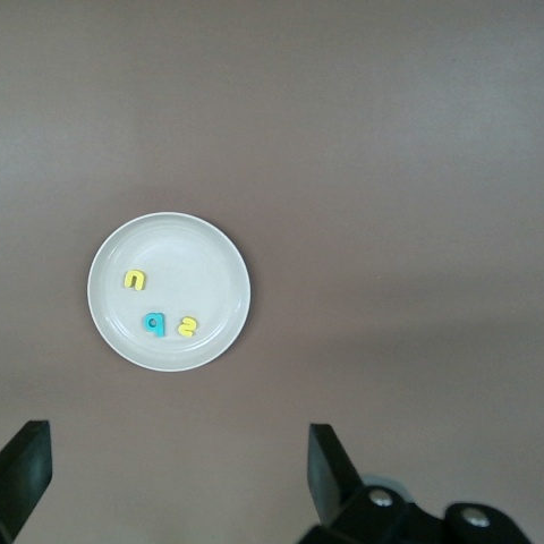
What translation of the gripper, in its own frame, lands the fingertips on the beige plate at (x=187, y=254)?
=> 1.6 cm left; 3.9 cm up; 38.8 cm forward
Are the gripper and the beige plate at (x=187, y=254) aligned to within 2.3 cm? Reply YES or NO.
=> NO
